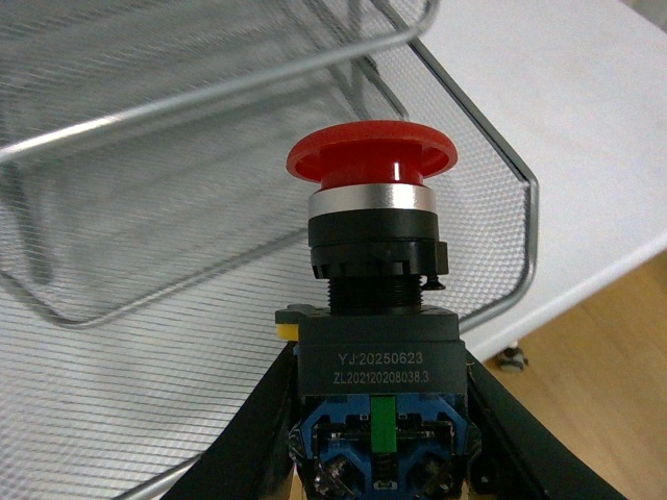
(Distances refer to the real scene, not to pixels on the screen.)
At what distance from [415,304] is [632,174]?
389mm

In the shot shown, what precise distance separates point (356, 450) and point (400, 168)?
0.179 ft

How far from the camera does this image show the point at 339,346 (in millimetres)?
77

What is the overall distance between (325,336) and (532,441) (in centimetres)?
3.9

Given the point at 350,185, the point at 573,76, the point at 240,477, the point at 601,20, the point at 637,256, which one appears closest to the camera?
the point at 240,477

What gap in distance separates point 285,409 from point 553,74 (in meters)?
0.483

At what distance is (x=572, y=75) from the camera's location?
1.421 feet

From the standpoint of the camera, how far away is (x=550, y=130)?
388 mm

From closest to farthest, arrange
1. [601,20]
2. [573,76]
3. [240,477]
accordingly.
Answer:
[240,477]
[573,76]
[601,20]

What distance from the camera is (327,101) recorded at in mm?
373

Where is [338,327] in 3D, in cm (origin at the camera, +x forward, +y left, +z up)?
(7.8, -0.1, -1.3)

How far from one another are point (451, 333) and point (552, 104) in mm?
418

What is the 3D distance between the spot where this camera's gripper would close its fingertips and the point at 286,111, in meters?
0.310

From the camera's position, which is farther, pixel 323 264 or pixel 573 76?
pixel 573 76

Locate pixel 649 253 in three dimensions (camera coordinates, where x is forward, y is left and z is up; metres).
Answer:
(0.333, -0.256, 0.002)

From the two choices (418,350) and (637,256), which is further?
(637,256)

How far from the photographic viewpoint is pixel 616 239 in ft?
1.081

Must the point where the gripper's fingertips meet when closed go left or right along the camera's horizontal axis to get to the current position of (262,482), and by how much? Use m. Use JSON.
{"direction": "left", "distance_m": 0.019}

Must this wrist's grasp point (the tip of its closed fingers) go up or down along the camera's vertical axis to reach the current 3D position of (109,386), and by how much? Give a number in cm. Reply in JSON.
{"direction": "down", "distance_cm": 5.5}

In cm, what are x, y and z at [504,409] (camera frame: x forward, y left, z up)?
(7.6, -3.1, -2.8)

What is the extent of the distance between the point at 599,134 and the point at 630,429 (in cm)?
88.7

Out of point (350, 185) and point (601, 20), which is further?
point (601, 20)

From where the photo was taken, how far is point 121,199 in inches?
12.31

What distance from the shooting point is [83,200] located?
0.310 m

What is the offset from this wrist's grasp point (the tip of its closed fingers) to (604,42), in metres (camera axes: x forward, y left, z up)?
(0.362, -0.297, 0.262)

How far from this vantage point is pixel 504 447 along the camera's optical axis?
0.069 m

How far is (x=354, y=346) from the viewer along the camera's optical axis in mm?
77
